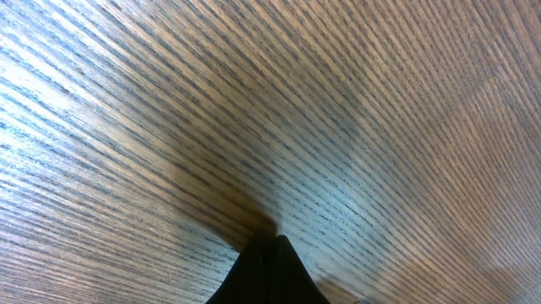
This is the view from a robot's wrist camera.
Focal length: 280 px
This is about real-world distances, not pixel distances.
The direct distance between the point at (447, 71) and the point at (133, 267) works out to 0.119 meters.
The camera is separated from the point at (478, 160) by 0.110 meters.
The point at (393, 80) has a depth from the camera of 0.084 meters.
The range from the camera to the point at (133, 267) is 0.086 meters.
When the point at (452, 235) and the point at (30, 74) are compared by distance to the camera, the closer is the point at (30, 74).
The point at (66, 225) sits 0.075 meters from the camera.
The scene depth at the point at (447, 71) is 0.088 meters.
